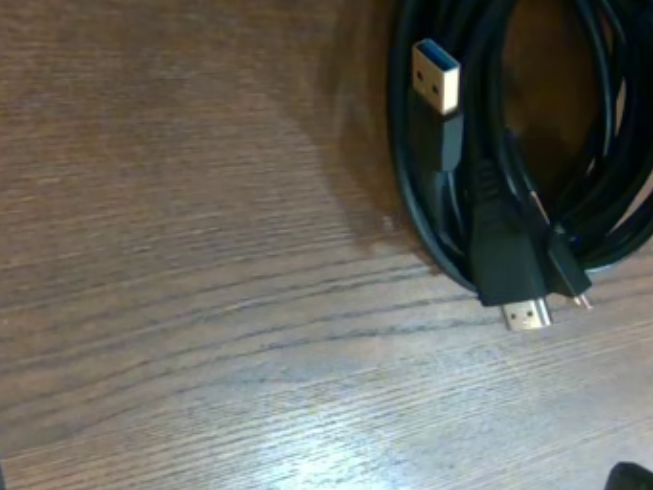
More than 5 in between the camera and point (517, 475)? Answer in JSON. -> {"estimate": true}
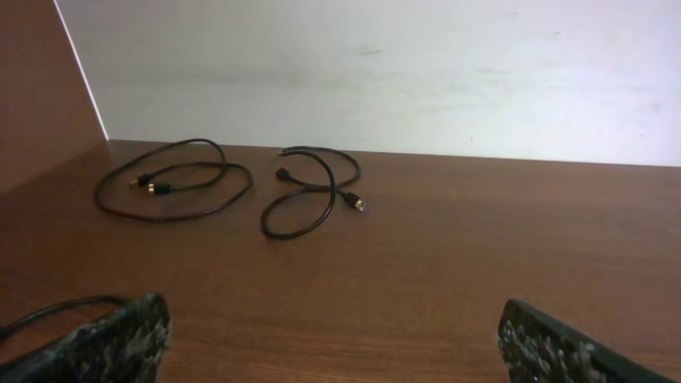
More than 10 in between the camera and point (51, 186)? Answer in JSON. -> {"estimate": true}
